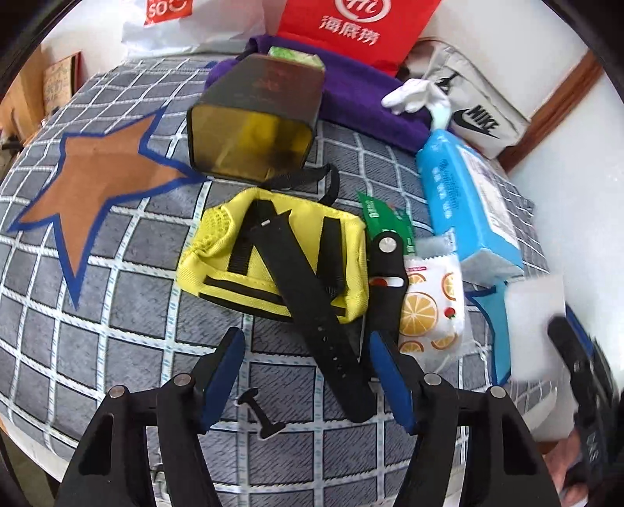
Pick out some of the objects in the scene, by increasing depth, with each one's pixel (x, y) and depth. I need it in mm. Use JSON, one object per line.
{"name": "yellow pouch", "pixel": [202, 272], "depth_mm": 111}
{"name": "black sheathed tool", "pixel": [308, 303], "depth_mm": 120}
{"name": "orange print snack packet", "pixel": [431, 325], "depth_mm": 122}
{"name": "black strap", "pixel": [330, 270], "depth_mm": 132}
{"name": "black strap", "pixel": [259, 211], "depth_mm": 134}
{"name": "black sheathed tool", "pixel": [387, 275], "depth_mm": 137}
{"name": "black strap", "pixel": [306, 176], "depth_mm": 148}
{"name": "green packet", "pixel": [379, 217], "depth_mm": 157}
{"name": "blue white carton", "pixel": [467, 206], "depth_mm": 162}
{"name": "white glove", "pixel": [414, 94], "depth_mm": 242}
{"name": "purple cloth", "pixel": [354, 91], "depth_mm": 279}

